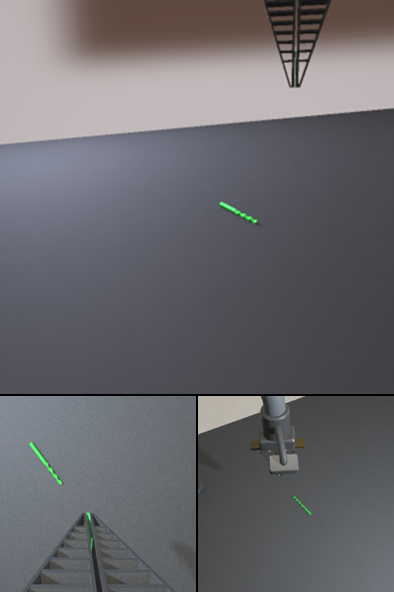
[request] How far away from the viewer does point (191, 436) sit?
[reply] Approximately 9.5 inches.
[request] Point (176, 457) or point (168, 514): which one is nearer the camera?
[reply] Point (176, 457).
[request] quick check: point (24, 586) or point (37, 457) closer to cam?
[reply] Point (37, 457).
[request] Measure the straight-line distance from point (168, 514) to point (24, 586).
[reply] Approximately 12.6 inches.
